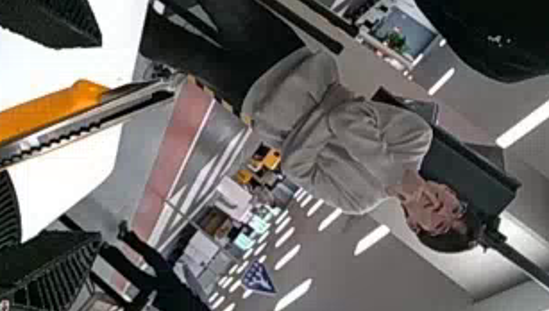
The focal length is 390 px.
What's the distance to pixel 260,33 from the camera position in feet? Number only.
4.2
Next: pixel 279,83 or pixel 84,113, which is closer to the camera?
pixel 84,113
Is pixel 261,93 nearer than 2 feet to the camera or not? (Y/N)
N.
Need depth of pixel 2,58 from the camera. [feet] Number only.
1.2
